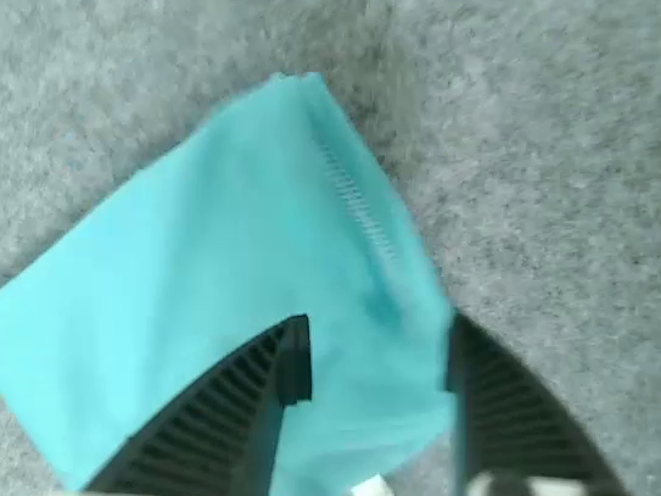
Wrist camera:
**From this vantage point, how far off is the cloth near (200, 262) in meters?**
0.216 metres

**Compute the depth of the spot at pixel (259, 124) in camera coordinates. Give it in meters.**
0.208 metres

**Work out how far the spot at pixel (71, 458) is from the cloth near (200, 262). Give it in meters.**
0.098 metres

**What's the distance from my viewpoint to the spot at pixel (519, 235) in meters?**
0.217 metres

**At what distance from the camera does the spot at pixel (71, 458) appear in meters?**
0.229 metres

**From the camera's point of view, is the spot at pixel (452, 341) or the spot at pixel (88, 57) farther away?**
the spot at pixel (88, 57)

